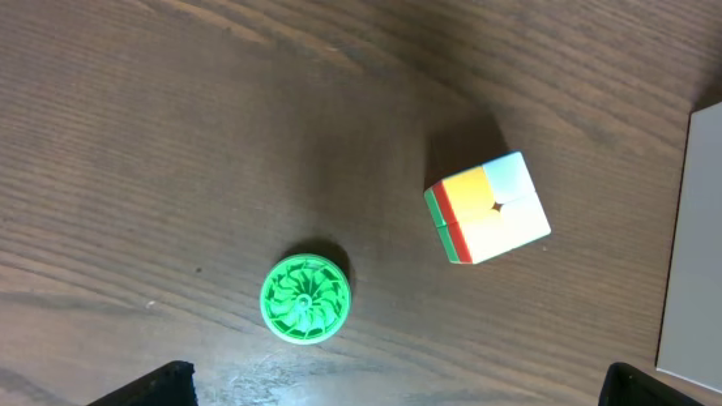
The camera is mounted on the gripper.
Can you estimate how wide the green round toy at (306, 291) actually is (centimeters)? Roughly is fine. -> 5 cm
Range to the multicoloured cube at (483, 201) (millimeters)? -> 231 mm
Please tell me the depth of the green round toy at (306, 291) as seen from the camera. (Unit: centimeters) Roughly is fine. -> 24 cm
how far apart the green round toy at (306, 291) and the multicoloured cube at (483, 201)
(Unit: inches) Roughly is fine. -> 4 in
